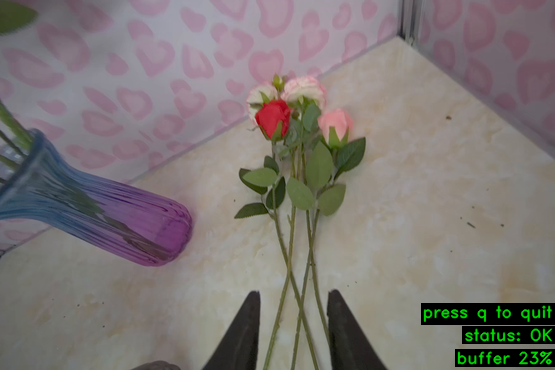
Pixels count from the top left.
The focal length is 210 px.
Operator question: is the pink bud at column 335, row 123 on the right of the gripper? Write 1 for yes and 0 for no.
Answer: 1
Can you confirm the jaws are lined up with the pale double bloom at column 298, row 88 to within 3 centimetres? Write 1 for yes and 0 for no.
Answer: 0
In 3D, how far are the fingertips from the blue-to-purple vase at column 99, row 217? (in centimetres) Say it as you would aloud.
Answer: twenty-nine centimetres
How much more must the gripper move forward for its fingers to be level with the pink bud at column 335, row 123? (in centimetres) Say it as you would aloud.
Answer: twenty-six centimetres
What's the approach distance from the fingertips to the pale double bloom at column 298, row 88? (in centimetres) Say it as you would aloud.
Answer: thirty centimetres
